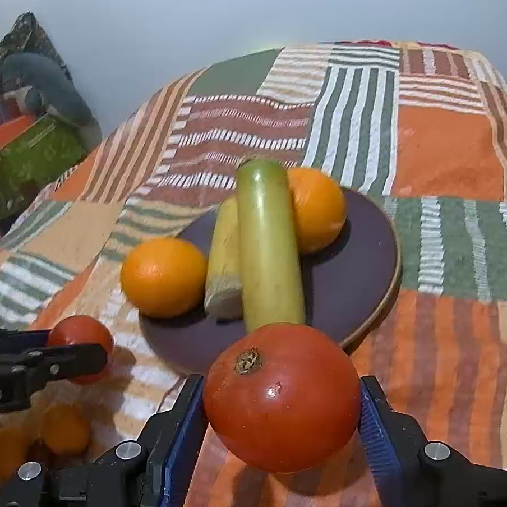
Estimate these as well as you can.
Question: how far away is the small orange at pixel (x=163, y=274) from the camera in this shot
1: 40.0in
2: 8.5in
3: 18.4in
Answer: 2

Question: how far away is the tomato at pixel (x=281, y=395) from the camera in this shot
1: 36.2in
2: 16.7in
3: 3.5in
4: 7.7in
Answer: 3

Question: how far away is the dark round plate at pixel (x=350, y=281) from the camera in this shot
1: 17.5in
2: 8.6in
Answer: 2

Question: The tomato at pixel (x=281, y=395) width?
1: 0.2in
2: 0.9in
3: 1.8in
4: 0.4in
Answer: 3

